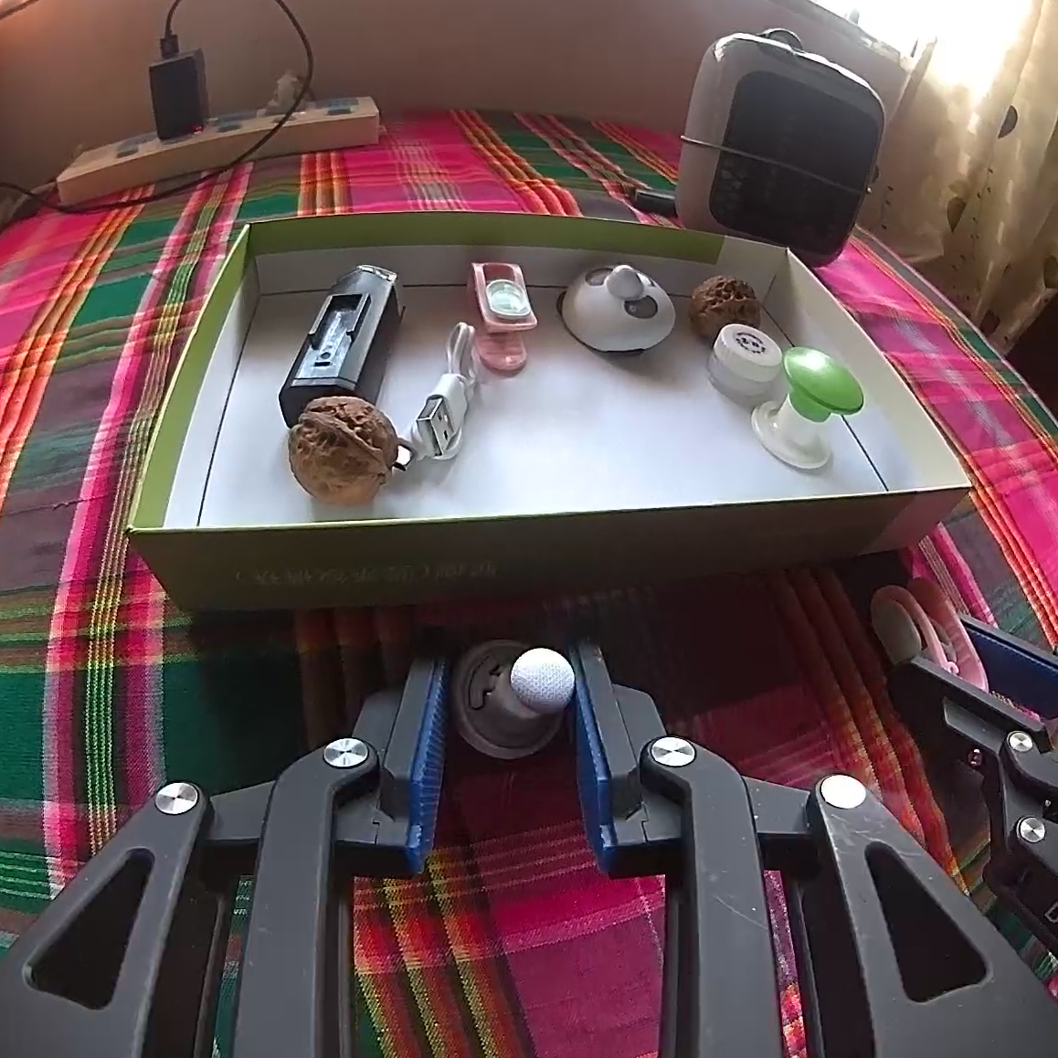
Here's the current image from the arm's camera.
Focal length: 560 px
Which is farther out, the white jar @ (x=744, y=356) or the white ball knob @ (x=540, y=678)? It's the white jar.
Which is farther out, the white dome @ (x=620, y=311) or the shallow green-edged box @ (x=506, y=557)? It's the white dome.
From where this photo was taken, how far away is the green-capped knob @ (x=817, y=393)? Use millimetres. 161 millimetres from the camera.
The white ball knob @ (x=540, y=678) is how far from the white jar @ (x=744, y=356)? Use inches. Somewhere around 6 inches.
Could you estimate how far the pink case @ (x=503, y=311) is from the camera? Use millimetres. I'd estimate 180 millimetres.
